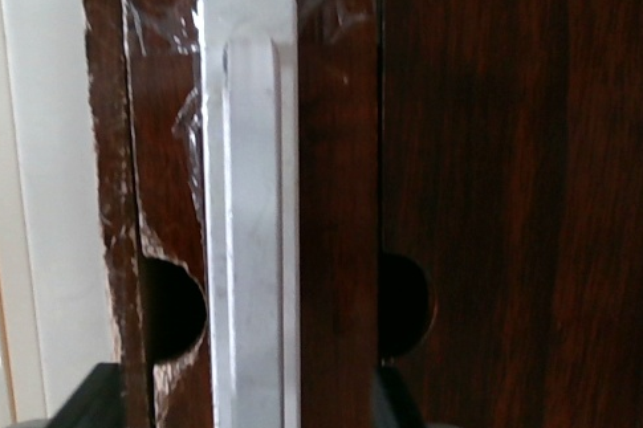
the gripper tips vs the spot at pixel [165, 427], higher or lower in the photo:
Higher.
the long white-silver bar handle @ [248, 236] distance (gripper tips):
4 cm.
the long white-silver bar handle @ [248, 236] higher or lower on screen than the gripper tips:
Higher.
